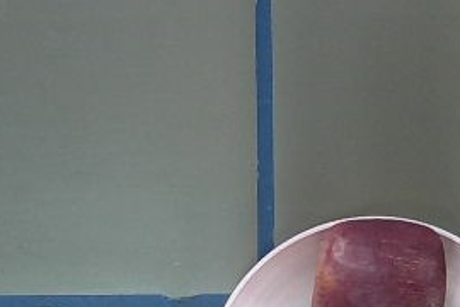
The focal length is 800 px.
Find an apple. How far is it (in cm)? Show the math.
Location: (380, 277)
Edge pixels: (314, 285), (445, 285)
Span in pixels = 445 - 314 = 131 px
Actual span ~ 6.6 cm
Distance = focal length * actual span / span in pixels = 800 * 6.6 / 131 = 40.3 cm
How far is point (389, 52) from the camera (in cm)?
46.9
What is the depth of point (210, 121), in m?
0.476
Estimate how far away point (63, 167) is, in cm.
48.1
